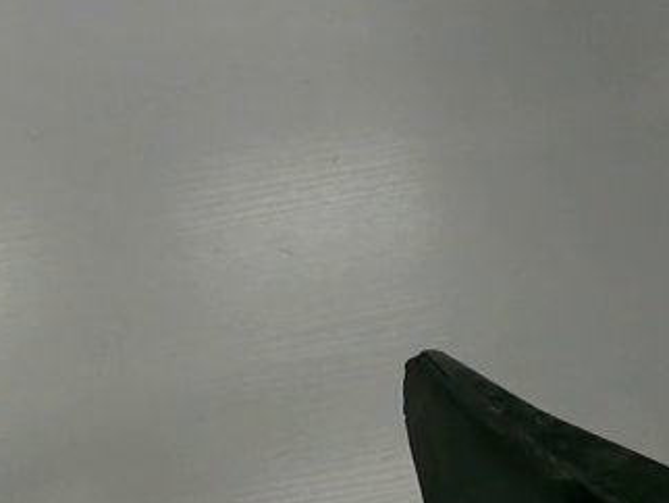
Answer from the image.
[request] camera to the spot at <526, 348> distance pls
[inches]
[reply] 18.0 inches.
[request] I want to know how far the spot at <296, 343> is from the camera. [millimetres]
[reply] 412 millimetres.
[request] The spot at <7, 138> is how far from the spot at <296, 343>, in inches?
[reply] 6.9 inches.
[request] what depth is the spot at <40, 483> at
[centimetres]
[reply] 36.0 centimetres.
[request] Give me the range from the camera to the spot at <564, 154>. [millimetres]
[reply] 479 millimetres.
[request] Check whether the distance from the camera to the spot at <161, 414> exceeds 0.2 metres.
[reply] Yes.
